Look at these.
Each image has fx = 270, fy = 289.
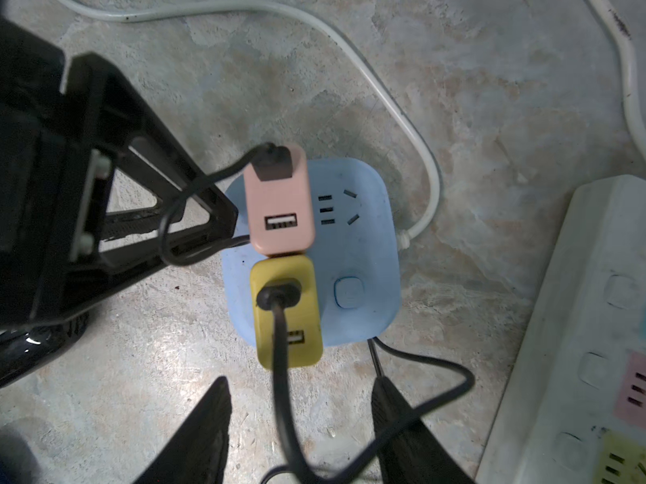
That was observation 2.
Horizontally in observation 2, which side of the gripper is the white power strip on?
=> right
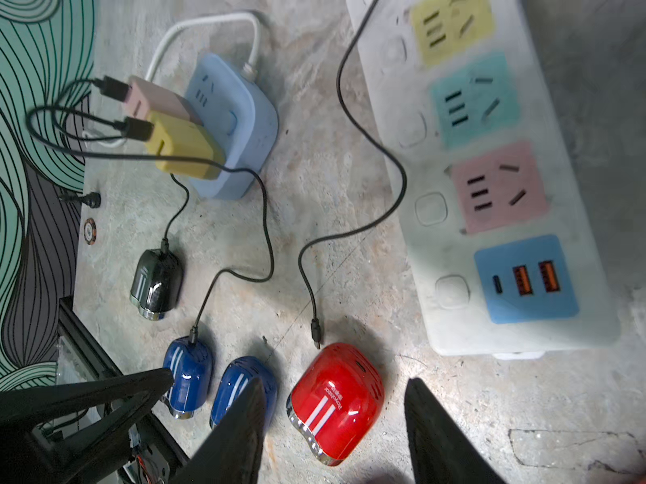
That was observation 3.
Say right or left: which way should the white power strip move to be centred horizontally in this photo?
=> left
